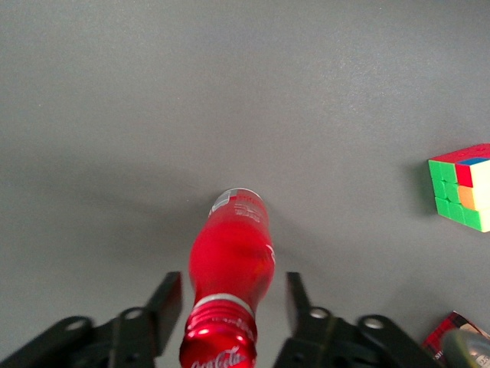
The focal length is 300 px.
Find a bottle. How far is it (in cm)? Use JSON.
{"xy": [232, 261], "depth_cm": 15.8}
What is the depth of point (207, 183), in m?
0.28
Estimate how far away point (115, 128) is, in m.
0.27
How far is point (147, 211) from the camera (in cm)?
28.7
